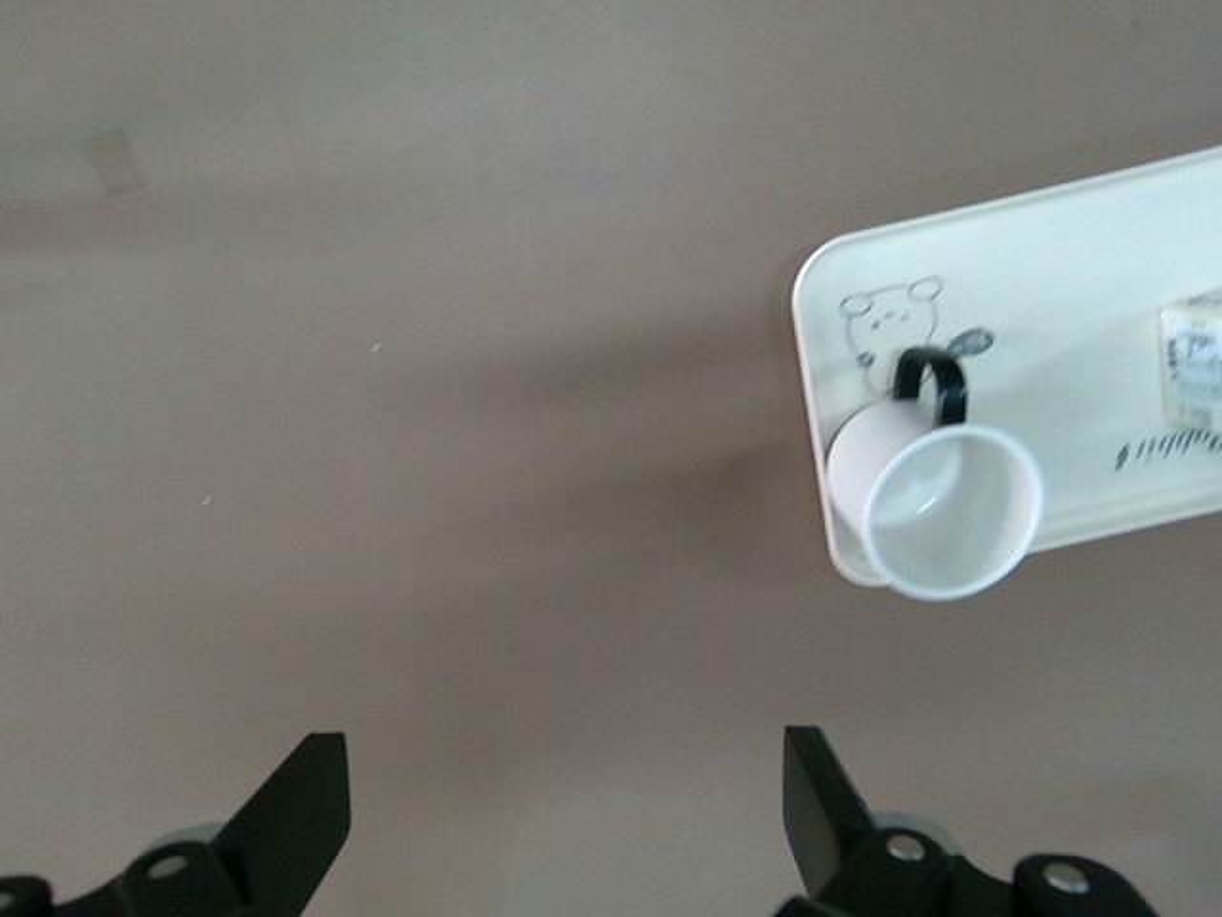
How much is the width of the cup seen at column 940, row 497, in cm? 11.7 centimeters.
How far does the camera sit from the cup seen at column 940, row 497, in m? 0.465 meters.
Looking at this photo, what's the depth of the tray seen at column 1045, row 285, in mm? 425 millimeters.
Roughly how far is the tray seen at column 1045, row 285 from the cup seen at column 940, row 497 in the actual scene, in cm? 13.8 centimeters.
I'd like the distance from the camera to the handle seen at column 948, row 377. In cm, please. 37.1 centimeters.
